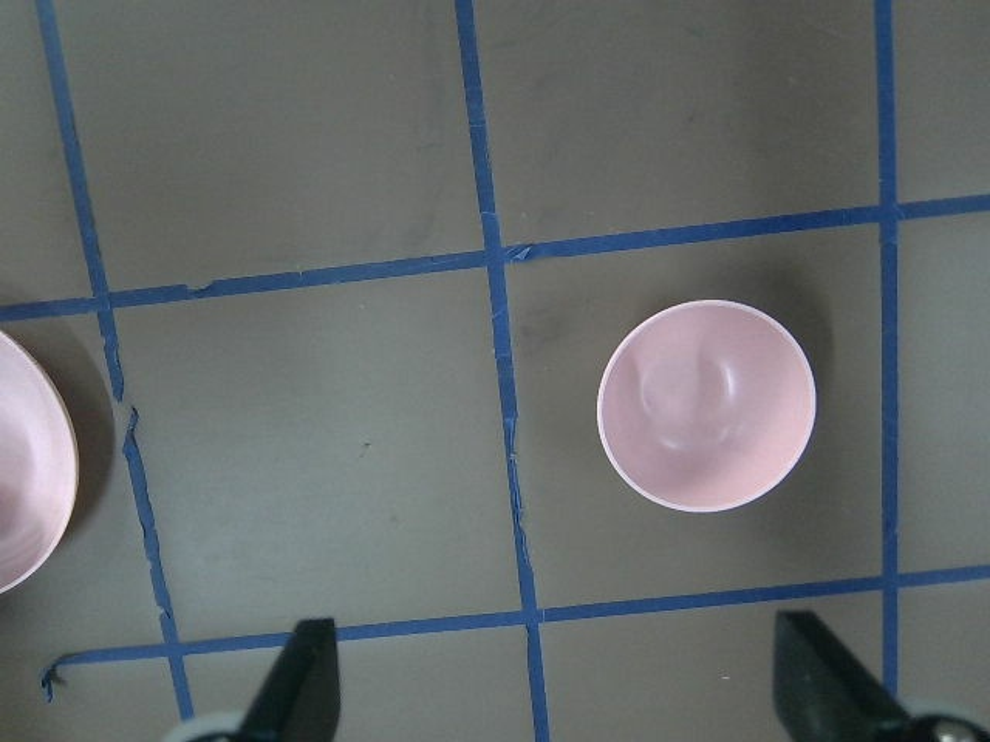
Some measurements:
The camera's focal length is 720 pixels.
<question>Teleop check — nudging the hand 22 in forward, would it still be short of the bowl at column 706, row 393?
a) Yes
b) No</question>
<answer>b</answer>
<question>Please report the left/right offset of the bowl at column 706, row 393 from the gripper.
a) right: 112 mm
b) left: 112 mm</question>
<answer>a</answer>
